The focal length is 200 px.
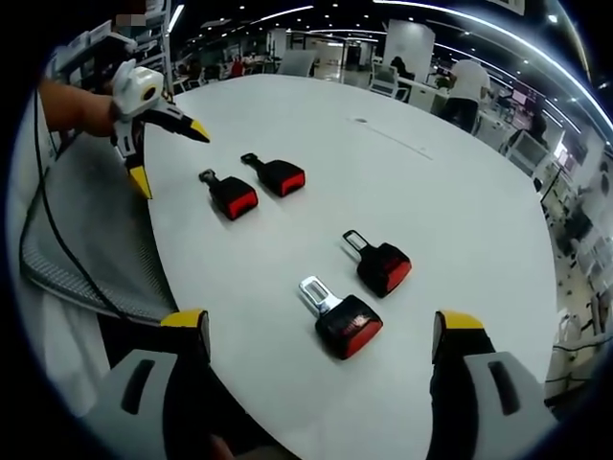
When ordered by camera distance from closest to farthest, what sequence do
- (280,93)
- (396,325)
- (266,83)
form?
(396,325), (280,93), (266,83)

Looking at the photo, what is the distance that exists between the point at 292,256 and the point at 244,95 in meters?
0.869

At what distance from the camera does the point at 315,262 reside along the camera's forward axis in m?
0.238

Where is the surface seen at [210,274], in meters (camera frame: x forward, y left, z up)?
(0.215, 0.119, -0.053)

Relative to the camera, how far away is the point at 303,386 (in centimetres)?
14.3

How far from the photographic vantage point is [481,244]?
272mm

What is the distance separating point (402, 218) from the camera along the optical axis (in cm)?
29.9

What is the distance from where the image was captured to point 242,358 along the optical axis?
0.511ft

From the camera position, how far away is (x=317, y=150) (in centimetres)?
42.8

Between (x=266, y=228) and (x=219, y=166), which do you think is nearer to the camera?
(x=266, y=228)

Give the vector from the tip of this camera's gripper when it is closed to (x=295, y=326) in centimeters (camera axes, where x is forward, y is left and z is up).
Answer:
(5.9, 2.0, -3.4)

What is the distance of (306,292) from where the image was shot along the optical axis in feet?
0.687

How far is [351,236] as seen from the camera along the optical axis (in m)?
0.266

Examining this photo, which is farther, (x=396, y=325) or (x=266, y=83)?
(x=266, y=83)

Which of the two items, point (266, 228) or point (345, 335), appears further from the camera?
point (266, 228)

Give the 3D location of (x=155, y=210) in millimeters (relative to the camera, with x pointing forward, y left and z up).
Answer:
(281, 275, 34)

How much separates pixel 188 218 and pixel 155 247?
0.071 meters

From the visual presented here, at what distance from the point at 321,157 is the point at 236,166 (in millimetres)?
177

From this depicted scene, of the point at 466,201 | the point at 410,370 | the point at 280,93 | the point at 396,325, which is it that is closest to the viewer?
the point at 410,370

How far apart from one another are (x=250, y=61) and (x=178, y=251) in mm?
4016

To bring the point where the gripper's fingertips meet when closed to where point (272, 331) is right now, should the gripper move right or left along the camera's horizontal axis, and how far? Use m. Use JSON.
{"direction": "left", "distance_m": 0.042}

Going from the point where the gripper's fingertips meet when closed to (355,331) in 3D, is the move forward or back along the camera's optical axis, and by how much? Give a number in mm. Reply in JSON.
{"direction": "forward", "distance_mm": 36}

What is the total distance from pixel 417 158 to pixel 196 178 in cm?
52.7

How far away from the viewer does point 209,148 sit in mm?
422

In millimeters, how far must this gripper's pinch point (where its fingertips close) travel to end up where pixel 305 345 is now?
67

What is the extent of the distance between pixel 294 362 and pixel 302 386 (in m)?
0.025

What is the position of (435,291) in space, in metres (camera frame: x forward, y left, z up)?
(0.213, -0.156, -0.078)
